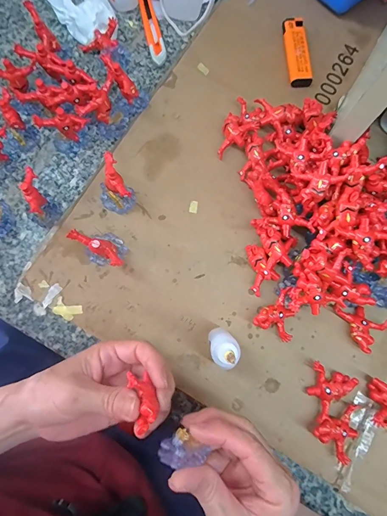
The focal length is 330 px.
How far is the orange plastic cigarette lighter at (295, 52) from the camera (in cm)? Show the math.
Edge pixels: (292, 17), (303, 87)
True size ≈ 8.0 cm
Size in pixels = √((303 - 292)² + (87 - 17)²) = 71 px
Distance = focal length · true size / size in pixels = 330 · 8.0 / 71 = 37.2 cm
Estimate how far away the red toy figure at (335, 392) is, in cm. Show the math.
Edge pixels: (357, 379), (316, 422)
True size ≈ 5.4 cm
Size in pixels = √((357 - 316)² + (422 - 379)²) = 59 px
Distance = focal length · true size / size in pixels = 330 · 5.4 / 59 = 30.2 cm
